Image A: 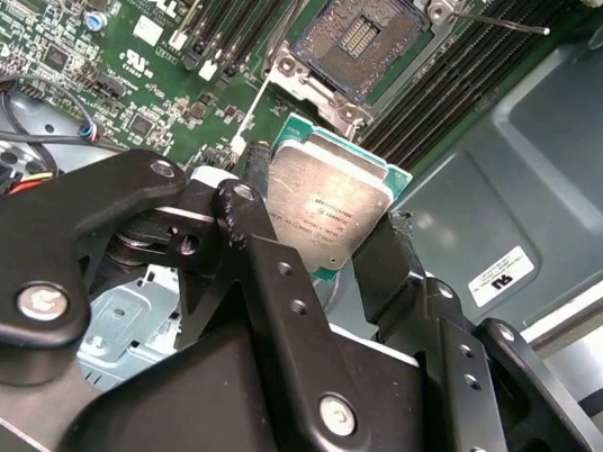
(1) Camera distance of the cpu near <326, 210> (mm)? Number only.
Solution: 145
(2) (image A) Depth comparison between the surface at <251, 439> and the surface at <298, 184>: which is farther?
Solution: surface at <298, 184>
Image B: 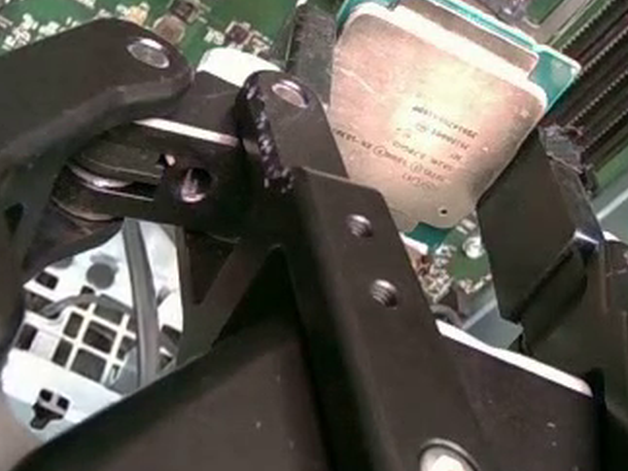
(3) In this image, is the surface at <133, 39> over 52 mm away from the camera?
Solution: yes
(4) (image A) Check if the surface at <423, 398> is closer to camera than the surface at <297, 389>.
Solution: no
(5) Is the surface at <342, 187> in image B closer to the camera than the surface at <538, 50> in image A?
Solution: yes
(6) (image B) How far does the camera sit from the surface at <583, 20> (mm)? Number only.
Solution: 205
